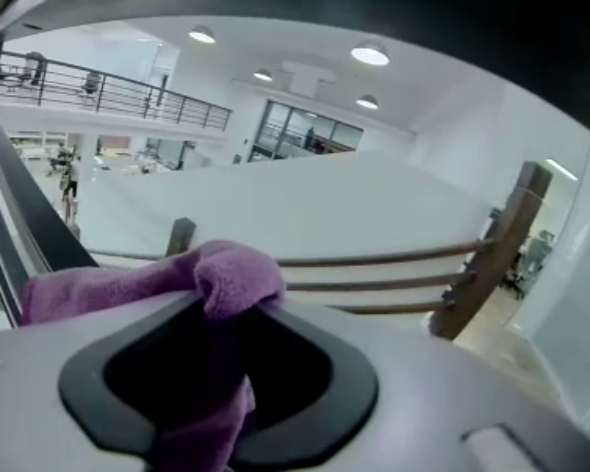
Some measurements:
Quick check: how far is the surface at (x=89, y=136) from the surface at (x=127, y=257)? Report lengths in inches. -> around 130.7 in
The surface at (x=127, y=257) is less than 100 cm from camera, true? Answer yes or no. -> no
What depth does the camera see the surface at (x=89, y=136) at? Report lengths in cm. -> around 322.9 cm
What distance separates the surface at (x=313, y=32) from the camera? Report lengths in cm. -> around 392.8 cm
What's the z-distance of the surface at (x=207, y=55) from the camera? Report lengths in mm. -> around 5140 mm
